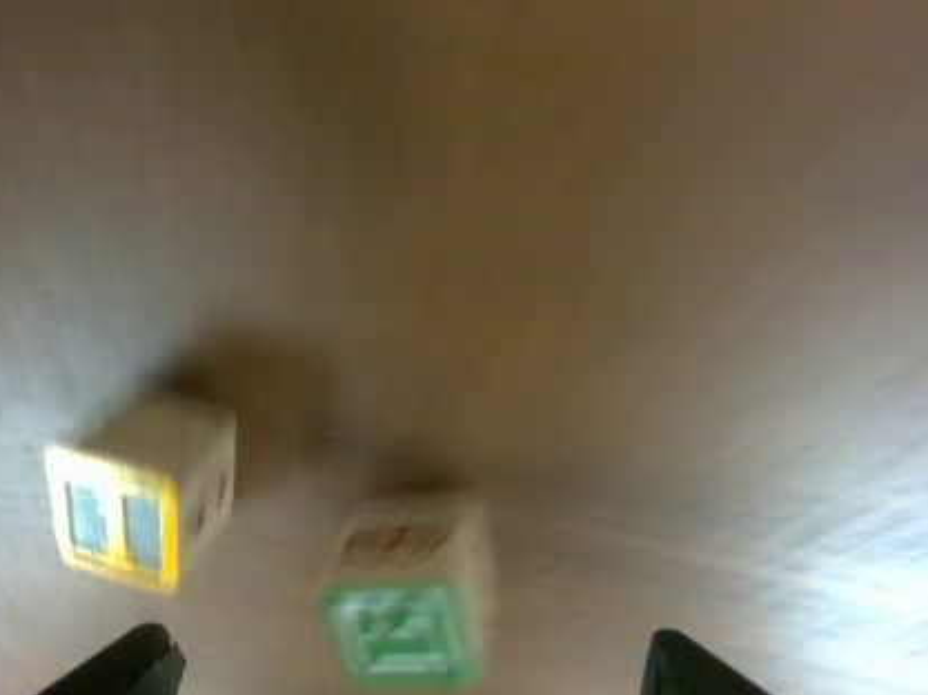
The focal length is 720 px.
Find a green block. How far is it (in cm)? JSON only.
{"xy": [399, 622], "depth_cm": 15.1}
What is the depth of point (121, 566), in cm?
15.9
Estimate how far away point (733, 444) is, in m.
0.150
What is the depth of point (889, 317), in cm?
13.2
